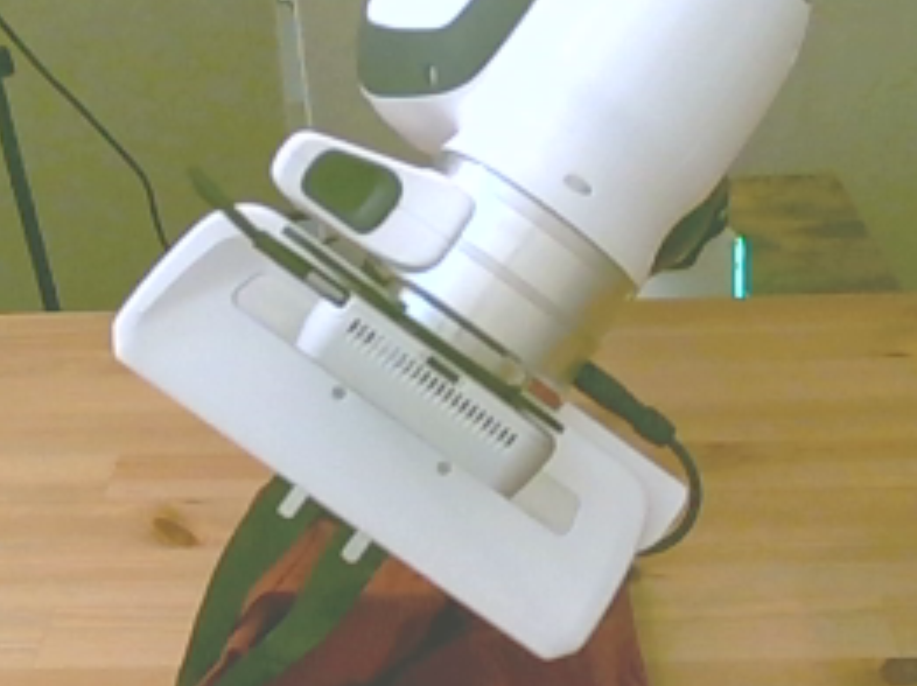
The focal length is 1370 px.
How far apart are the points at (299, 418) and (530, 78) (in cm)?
14.2
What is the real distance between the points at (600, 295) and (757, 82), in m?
0.093
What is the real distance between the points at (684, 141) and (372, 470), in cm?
15.6
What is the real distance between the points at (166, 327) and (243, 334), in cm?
2.7
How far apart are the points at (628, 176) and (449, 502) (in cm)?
12.9
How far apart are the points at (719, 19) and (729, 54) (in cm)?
1.2
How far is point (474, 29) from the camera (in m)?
0.495
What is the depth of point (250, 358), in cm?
47.9
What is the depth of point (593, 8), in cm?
46.7
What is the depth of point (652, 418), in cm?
50.3
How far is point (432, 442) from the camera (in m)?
0.485
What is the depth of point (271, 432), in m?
0.481
